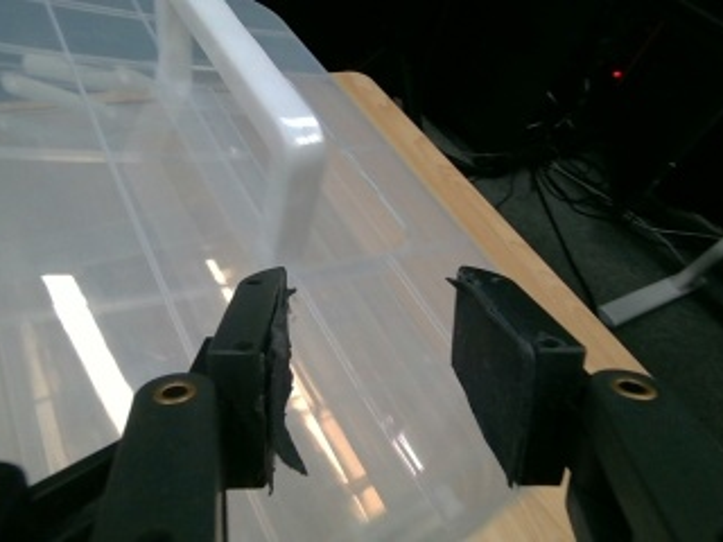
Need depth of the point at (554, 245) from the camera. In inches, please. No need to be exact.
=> Looks like 63 in.
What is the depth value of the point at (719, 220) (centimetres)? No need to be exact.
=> Looks like 174 cm.
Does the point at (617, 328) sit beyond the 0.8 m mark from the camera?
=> Yes
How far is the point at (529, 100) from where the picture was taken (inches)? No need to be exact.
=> 59 in from the camera.
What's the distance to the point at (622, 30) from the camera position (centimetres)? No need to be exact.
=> It's about 163 cm away.
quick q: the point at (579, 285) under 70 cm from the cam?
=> No
